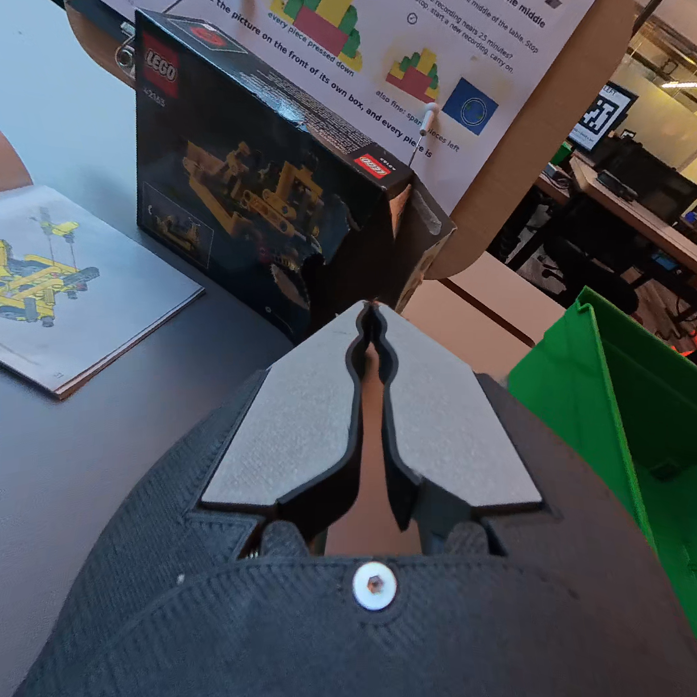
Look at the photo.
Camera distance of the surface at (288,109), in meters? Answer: around 0.17 m
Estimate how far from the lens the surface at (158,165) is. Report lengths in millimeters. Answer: around 213 mm
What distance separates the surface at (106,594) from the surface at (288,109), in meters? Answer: around 0.18 m
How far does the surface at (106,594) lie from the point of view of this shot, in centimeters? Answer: around 6 cm
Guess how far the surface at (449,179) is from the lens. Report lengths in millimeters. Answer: around 246 mm
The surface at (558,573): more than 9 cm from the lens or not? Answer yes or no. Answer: no
